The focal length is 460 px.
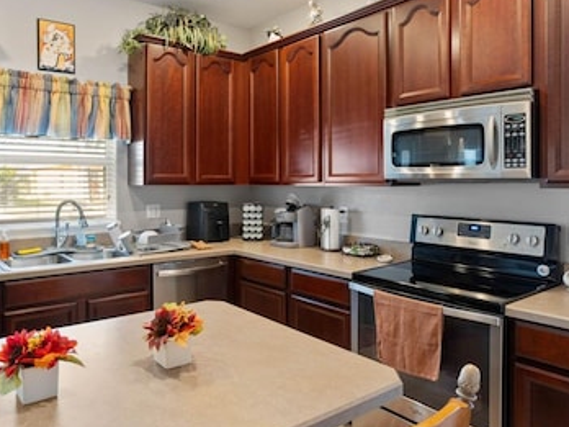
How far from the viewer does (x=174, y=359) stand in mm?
1246

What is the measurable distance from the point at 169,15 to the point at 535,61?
2.45 m

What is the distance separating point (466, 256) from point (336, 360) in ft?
5.22

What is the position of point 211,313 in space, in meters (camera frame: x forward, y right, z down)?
(1.76, -0.29, 0.38)

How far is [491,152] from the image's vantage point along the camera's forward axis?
2279 mm

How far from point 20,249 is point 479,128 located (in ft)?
9.36

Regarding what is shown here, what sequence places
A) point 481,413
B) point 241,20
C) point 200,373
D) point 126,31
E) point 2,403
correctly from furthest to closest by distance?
point 241,20 > point 126,31 > point 481,413 > point 200,373 > point 2,403

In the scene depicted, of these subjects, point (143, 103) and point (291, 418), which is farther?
point (143, 103)

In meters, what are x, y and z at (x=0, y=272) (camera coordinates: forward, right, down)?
(2.38, -1.57, 0.33)

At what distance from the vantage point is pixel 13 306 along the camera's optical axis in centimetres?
240

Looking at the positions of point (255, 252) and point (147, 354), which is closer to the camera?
point (147, 354)

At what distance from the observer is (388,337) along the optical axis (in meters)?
2.37

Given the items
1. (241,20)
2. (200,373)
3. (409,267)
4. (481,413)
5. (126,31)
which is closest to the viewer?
(200,373)

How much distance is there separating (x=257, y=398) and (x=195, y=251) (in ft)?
7.15

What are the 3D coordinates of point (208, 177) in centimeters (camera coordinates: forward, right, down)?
(355, -62, -29)

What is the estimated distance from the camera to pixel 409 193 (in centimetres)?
306

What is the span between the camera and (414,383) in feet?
7.80

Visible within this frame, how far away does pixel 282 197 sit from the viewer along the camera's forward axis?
157 inches

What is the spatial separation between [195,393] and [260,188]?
3.13 m

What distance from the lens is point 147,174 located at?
324 cm

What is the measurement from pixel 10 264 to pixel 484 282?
2690 mm

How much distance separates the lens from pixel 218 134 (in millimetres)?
3600

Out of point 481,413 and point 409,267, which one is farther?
point 409,267
